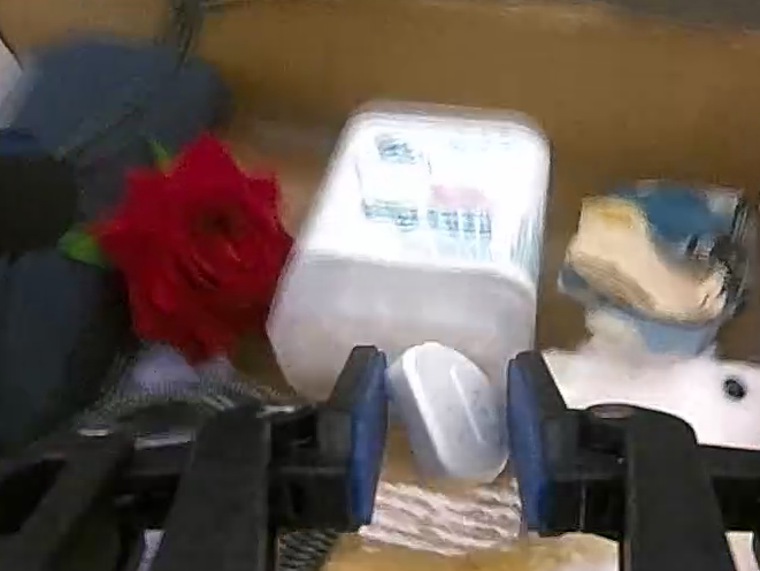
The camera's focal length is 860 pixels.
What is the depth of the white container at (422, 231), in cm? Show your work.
True size ≈ 6.2 cm
Edges: (297, 245), (538, 269)
Size in the image = √((538 - 297)² + (269 - 245)²) = 242 px
Distance from the camera = focal length × true size / size in the image = 860 × 6.2 / 242 = 22.0 cm
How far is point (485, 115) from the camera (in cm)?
26.5
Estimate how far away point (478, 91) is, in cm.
26.0
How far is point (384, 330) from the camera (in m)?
0.205
